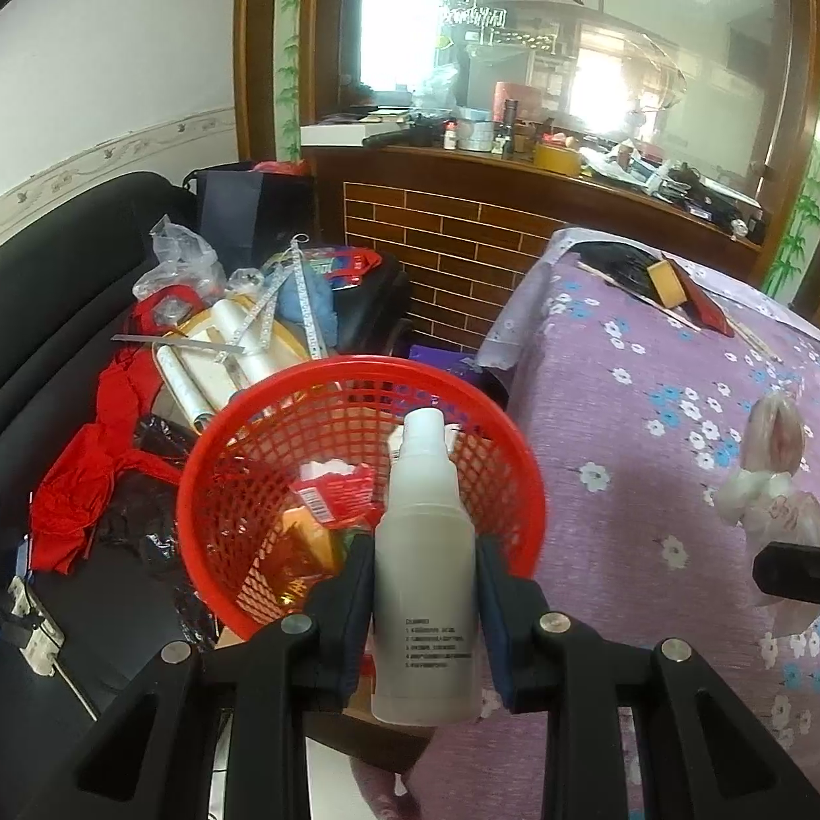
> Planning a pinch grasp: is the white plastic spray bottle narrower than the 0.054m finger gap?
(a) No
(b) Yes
b
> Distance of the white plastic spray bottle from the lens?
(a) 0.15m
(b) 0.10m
b
